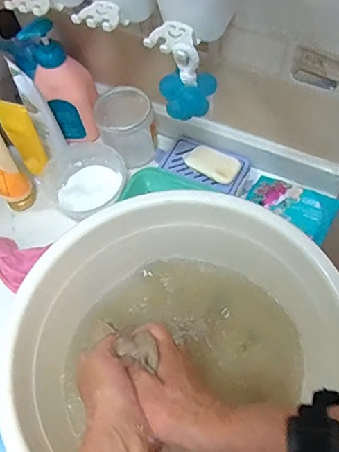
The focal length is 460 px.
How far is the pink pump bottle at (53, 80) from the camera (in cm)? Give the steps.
Opposite edges: (31, 21), (96, 140)
True span ≈ 18.8 cm
Apparent span = sqrt((96 - 31)^2 + (140 - 21)^2) = 136 px
Distance from the camera = focal length * true span / apparent span = 460 * 18.8 / 136 = 63.6 cm
